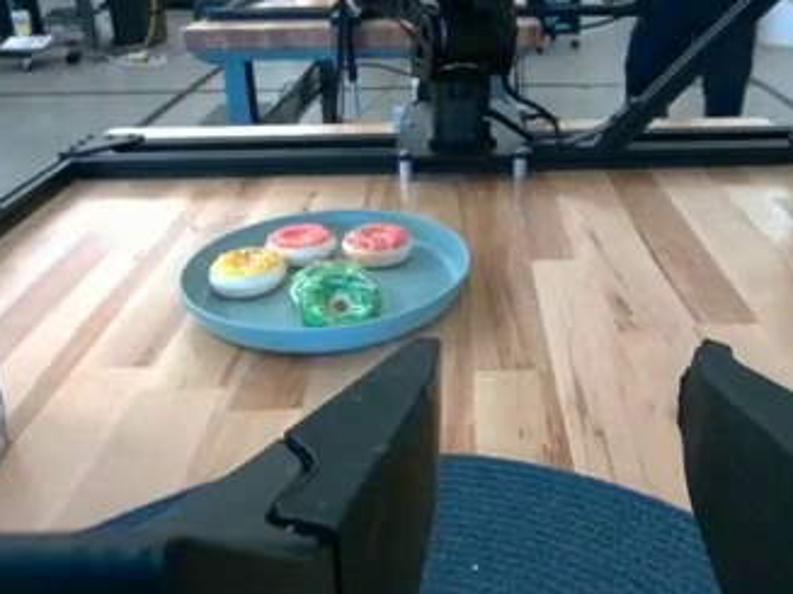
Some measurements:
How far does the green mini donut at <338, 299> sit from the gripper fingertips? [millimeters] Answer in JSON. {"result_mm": 396}
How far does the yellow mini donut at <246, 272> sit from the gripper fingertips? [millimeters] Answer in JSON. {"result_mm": 449}
